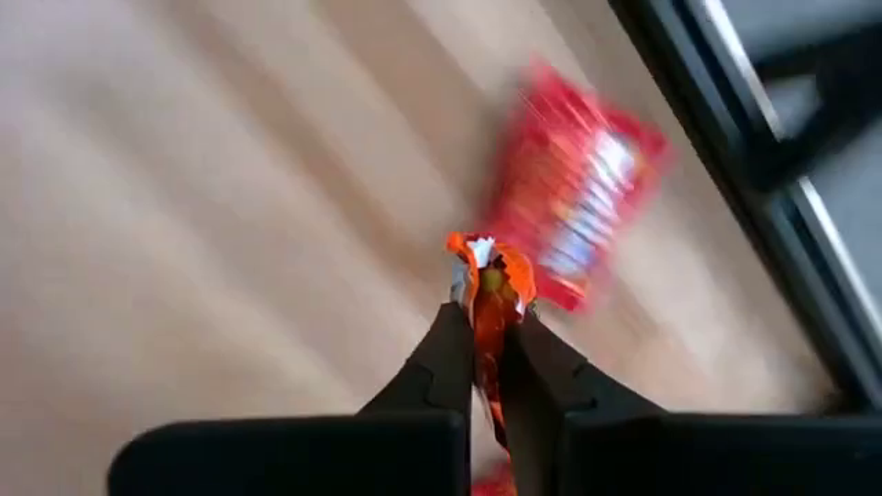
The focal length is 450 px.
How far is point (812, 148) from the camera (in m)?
0.17
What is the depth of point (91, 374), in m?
0.16
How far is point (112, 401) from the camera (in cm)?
16.2
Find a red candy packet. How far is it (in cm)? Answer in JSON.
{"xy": [583, 159], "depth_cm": 17.5}
